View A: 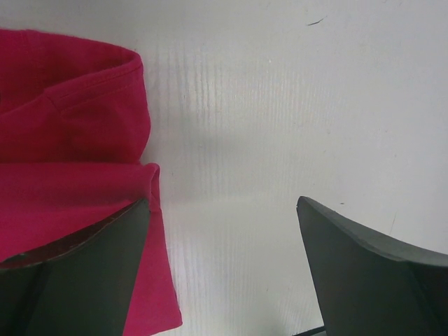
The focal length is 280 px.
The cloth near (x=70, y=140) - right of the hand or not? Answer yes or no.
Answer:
no
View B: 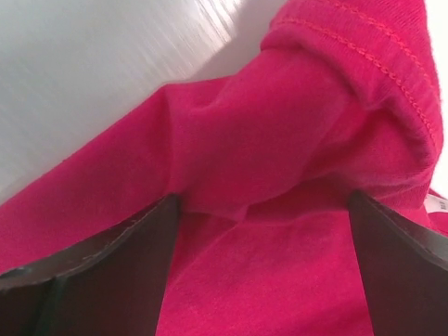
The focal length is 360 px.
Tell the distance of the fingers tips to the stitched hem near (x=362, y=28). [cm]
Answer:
7.4 centimetres
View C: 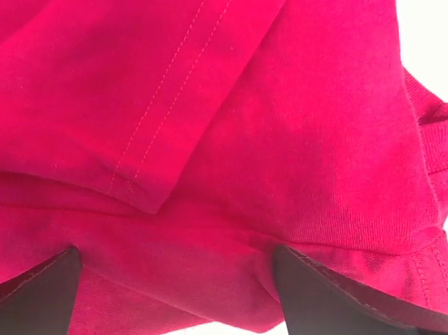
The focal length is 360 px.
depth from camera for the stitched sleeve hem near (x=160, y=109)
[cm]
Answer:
13.4 centimetres
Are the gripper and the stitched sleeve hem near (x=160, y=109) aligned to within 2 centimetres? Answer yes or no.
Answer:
no
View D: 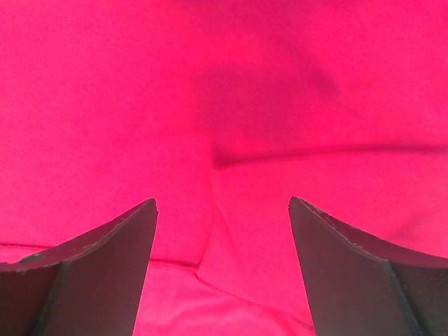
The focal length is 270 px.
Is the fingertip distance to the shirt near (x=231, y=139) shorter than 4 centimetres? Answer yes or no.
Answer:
no
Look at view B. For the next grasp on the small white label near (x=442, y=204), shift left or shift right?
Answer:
right
